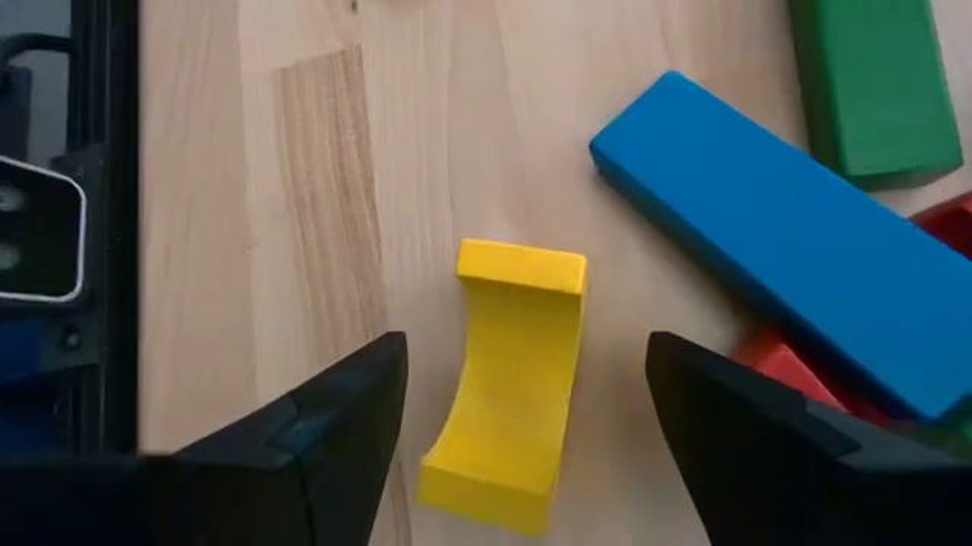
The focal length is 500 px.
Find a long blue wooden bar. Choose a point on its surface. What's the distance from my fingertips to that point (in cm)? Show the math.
Where the fingertips would meet: pixel (531, 356), depth ≈ 10.9 cm
Long blue wooden bar: pixel (767, 235), depth ≈ 10.6 cm
Ahead = object depth − fingertip depth = 10.6 − 10.9 = -0.3 cm
Right of the fingertips ≈ 5.1 cm
Down from the fingertips ≈ -2.6 cm
Total distance = √(ahead² + right² + down²) = √((-0.3)² + 5.1² + (-2.6)²) = 5.7 cm
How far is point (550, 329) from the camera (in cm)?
11.7
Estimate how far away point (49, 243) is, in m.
0.153
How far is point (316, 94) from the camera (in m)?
0.168
